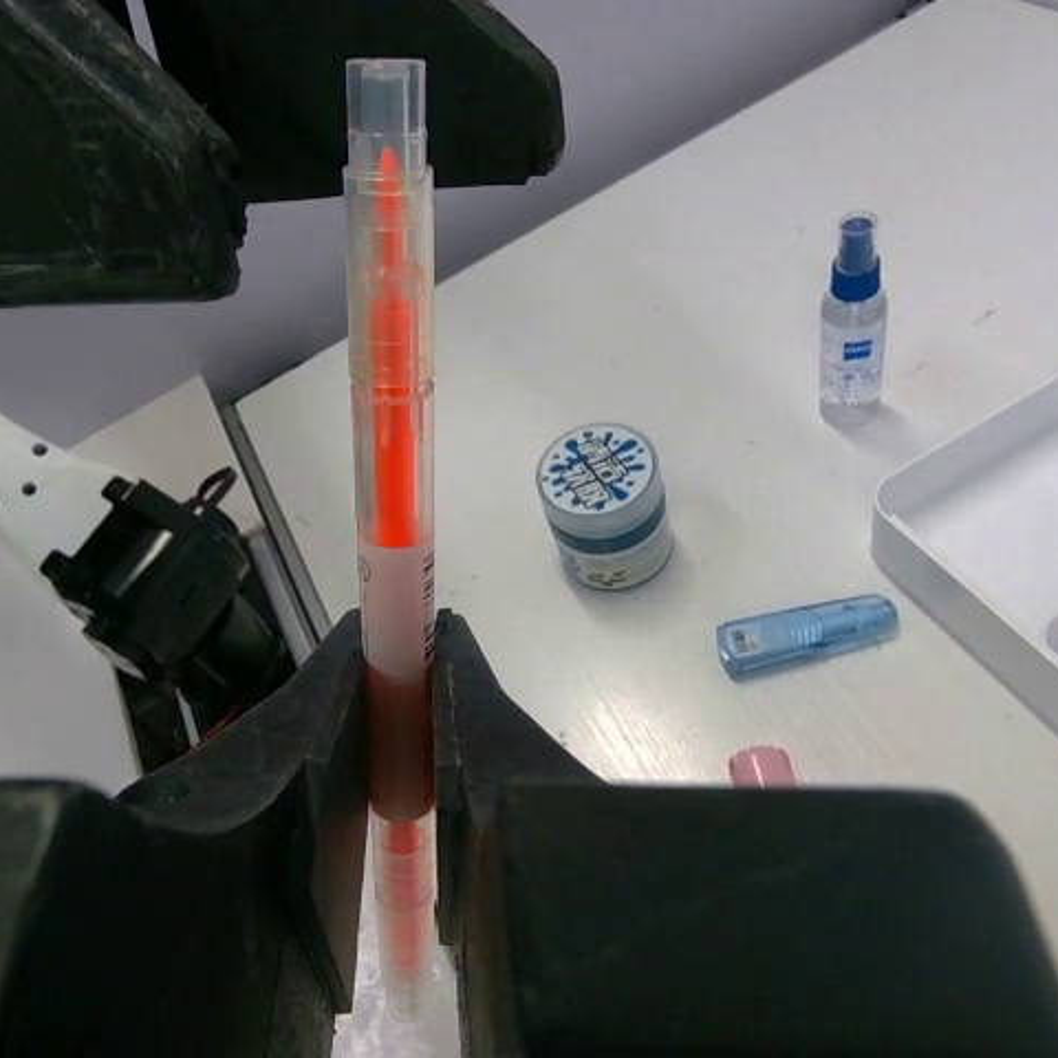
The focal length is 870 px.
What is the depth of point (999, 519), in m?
0.430
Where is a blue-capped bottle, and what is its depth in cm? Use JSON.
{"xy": [851, 307], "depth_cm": 43.2}
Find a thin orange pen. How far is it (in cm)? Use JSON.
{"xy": [386, 175], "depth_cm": 9.0}
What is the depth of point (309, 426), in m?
0.646
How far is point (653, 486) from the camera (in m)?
0.436
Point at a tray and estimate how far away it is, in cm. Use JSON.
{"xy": [999, 530], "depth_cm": 42.7}
